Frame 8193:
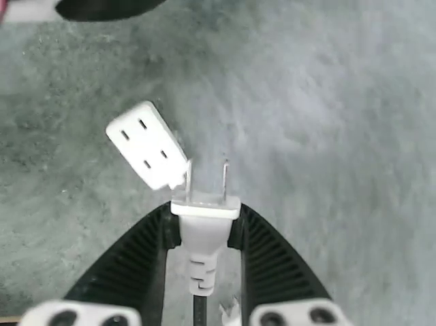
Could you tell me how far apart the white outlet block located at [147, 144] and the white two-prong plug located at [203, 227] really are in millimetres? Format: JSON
{"answer_mm": 89}
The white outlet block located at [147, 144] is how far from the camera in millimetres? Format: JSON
{"answer_mm": 194}
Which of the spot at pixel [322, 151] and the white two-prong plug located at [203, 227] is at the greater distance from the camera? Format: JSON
{"answer": "spot at pixel [322, 151]"}
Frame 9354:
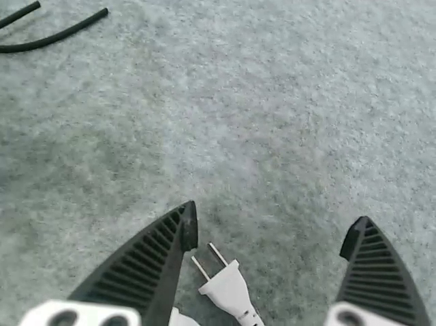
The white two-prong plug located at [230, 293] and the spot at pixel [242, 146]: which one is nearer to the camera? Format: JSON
{"answer": "white two-prong plug located at [230, 293]"}
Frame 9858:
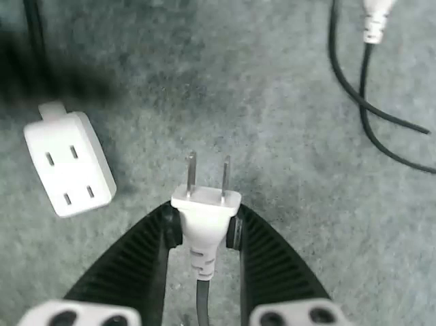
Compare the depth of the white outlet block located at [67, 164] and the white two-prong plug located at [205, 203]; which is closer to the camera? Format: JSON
{"answer": "white two-prong plug"}
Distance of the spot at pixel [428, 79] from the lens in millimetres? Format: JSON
{"answer_mm": 219}
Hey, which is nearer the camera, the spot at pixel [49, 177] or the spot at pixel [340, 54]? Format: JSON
{"answer": "spot at pixel [49, 177]"}
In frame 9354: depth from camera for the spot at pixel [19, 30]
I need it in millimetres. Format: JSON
{"answer_mm": 200}
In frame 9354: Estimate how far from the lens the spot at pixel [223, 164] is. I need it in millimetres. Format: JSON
{"answer_mm": 194}
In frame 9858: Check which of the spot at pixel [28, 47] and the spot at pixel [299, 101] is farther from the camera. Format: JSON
{"answer": "spot at pixel [299, 101]"}
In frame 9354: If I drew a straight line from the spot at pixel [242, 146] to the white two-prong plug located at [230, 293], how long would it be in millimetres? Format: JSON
{"answer_mm": 90}
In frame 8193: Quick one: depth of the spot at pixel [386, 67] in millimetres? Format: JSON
{"answer_mm": 212}
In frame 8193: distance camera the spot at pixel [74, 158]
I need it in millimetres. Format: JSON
{"answer_mm": 211}
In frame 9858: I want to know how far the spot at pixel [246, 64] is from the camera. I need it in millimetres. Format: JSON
{"answer_mm": 191}
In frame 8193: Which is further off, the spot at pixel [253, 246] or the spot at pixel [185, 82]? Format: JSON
{"answer": "spot at pixel [185, 82]"}
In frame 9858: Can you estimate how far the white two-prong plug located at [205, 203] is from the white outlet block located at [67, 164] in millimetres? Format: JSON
{"answer_mm": 92}
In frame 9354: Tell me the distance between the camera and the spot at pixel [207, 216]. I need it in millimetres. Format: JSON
{"answer_mm": 180}
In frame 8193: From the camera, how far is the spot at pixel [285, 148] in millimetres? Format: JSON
{"answer_mm": 223}
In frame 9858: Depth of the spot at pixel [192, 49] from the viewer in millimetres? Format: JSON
{"answer_mm": 182}
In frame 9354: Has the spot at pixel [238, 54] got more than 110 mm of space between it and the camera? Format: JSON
{"answer": true}
